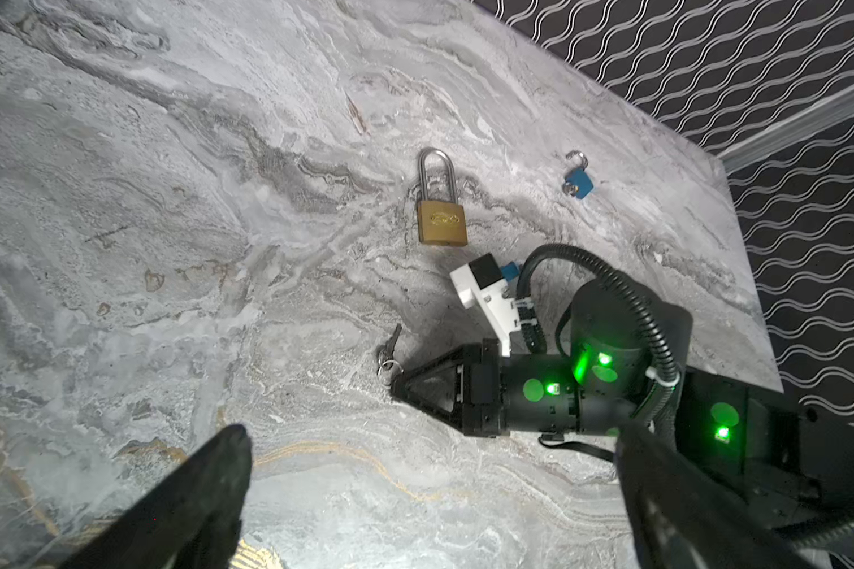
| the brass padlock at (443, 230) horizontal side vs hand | Right. |
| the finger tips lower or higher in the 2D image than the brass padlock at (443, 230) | Lower. |
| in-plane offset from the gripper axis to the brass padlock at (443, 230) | Right 1.3 cm, down 10.0 cm. |
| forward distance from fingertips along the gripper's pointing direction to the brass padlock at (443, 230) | 31.6 cm. |
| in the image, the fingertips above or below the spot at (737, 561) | Above. |
